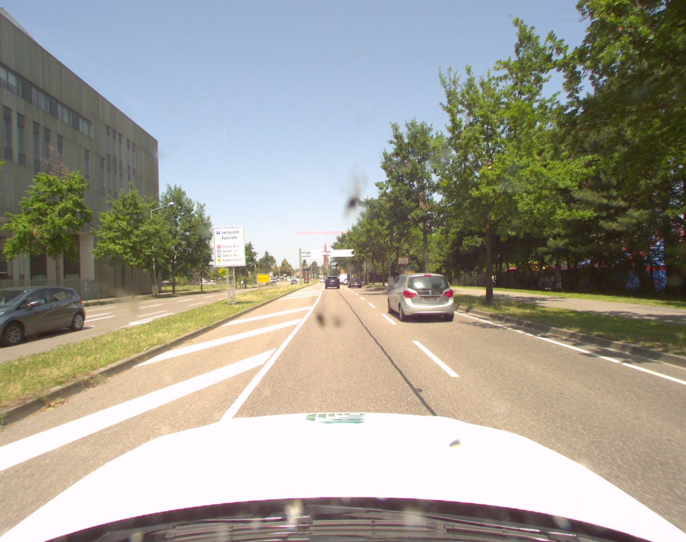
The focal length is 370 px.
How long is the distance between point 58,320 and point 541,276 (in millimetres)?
30998

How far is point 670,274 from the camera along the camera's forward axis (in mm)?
22900

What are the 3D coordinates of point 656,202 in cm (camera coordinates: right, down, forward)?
(1616, -346, 1962)

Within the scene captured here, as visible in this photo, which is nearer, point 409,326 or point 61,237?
point 409,326

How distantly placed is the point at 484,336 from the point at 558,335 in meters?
1.70

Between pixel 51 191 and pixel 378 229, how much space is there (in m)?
25.3

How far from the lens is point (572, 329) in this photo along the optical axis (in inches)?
344

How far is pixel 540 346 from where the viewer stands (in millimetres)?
7610

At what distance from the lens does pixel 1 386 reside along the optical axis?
4.48 metres

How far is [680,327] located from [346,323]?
8223mm

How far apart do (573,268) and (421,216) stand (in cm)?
1460

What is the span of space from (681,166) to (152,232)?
3710 cm

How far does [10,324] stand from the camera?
9313 millimetres

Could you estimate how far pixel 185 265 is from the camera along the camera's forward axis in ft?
151

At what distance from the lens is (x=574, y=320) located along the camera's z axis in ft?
33.9

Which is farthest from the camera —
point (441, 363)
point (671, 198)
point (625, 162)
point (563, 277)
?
point (563, 277)

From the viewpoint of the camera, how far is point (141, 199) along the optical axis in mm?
36000

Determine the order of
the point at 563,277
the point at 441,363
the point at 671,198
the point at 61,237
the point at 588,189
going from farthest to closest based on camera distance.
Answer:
1. the point at 563,277
2. the point at 61,237
3. the point at 588,189
4. the point at 671,198
5. the point at 441,363

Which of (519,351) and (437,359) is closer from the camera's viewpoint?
(437,359)

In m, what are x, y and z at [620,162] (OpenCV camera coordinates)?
(6.50, -2.52, 8.89)

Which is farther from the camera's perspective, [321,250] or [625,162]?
[321,250]

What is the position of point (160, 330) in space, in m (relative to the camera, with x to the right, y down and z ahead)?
(-4.76, 1.52, 9.37)

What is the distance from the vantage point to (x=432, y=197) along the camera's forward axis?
2452 centimetres
